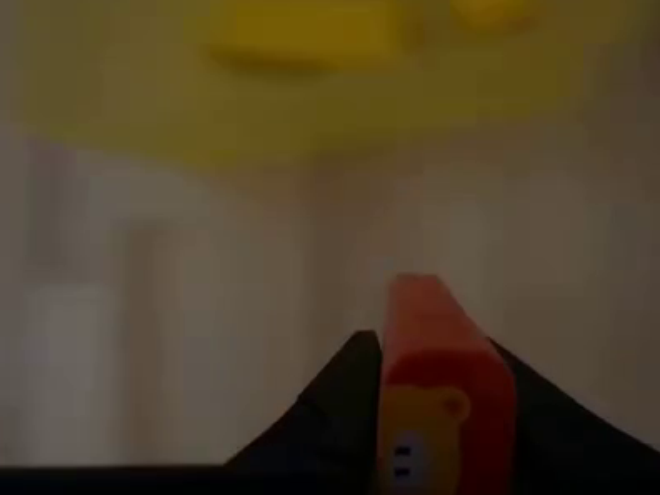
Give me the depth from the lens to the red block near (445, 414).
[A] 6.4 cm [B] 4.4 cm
[A]
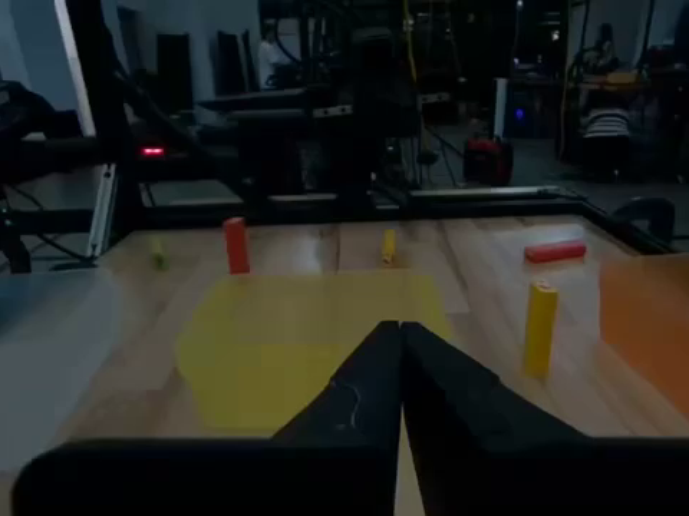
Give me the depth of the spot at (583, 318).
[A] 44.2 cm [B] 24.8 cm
[A]
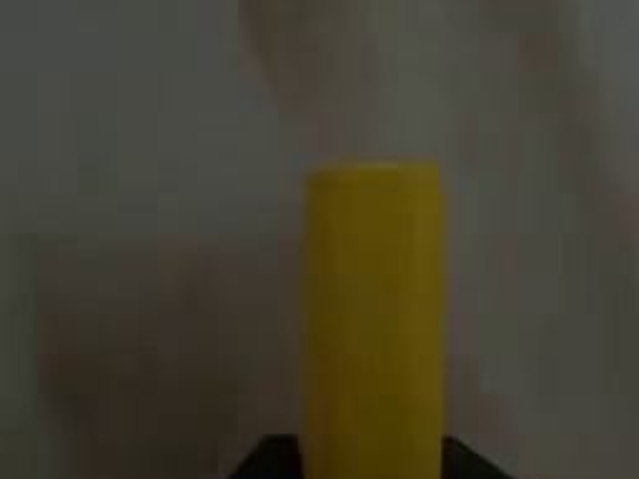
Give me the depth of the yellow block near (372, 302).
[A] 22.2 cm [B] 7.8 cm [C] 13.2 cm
[B]
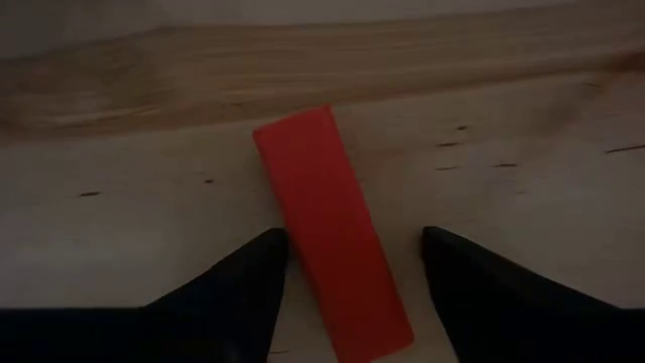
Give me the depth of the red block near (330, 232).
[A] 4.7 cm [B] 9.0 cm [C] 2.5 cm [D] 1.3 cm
[B]
